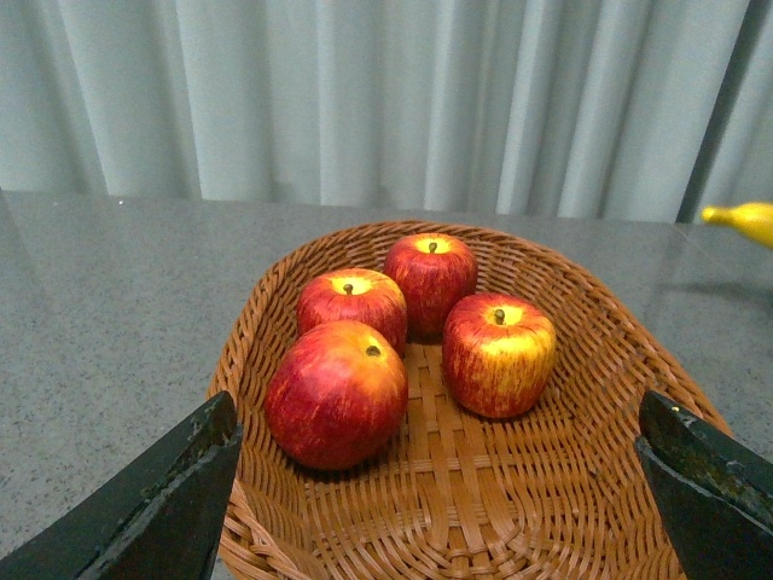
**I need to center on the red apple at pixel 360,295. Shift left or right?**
left

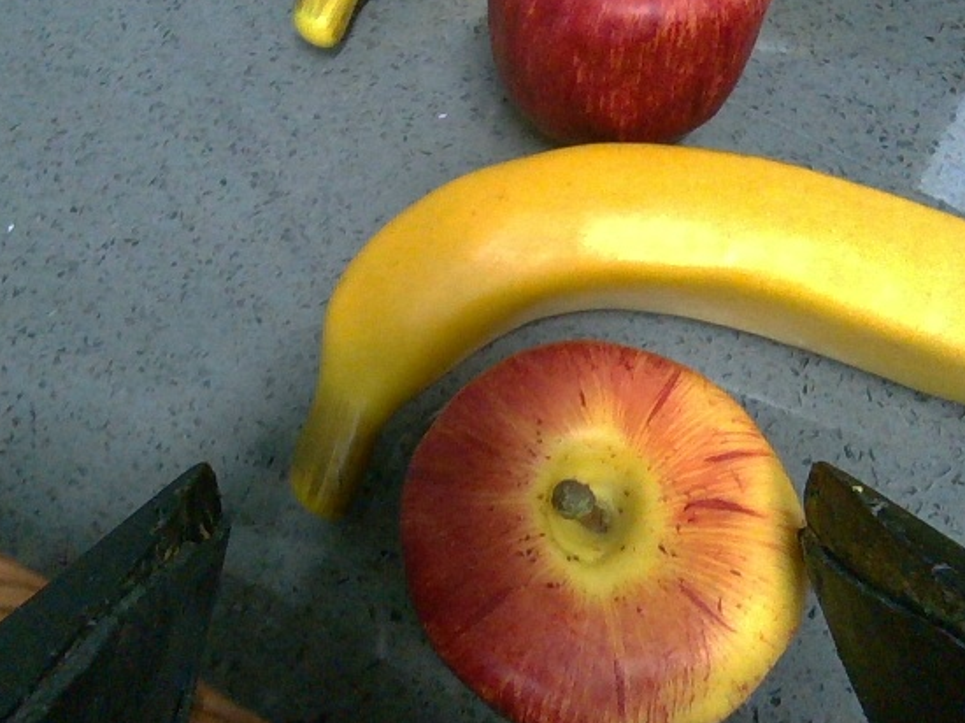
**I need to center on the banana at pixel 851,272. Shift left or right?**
right

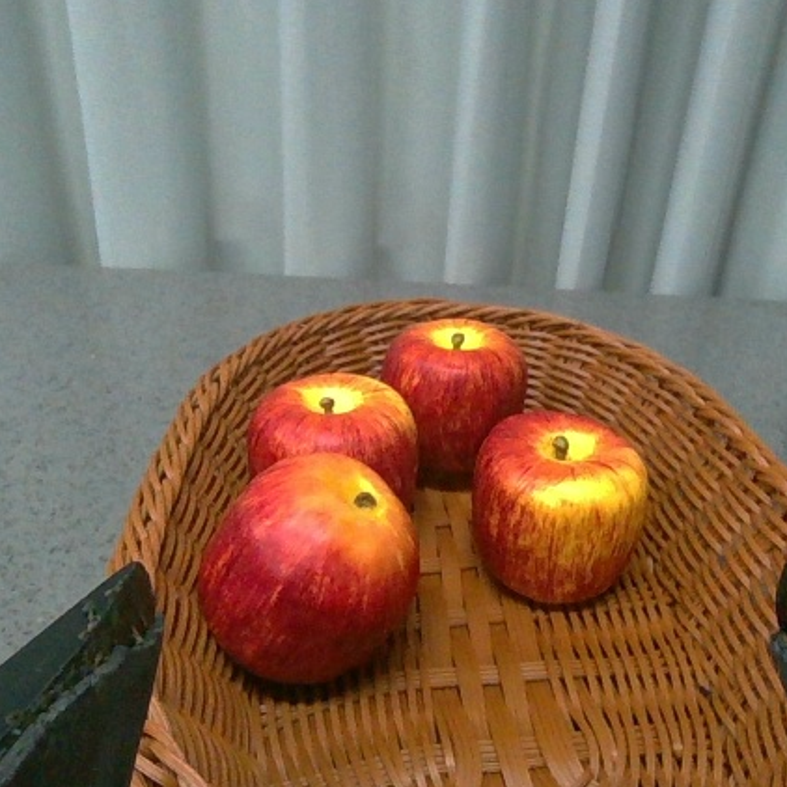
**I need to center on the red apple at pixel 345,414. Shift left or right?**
left

